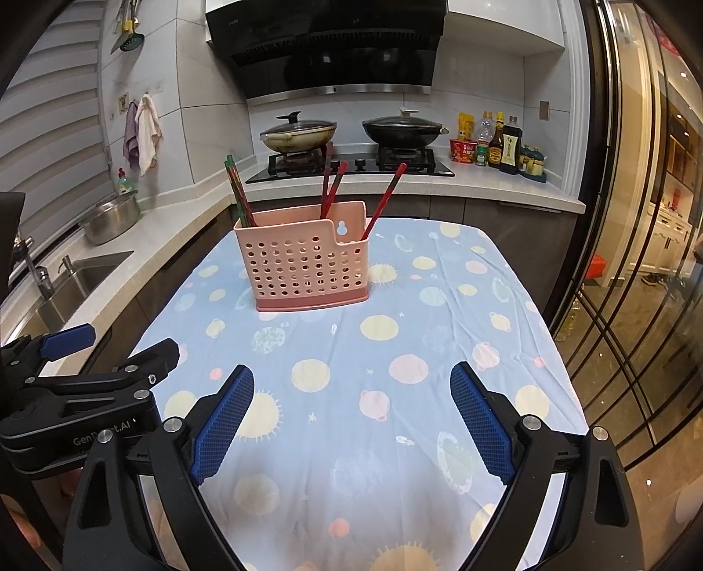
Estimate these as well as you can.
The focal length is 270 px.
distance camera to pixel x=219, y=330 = 0.391 metres
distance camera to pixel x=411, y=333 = 0.377 metres
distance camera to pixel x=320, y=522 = 0.186 metres
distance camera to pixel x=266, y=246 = 0.356 metres
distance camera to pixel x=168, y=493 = 0.040 metres
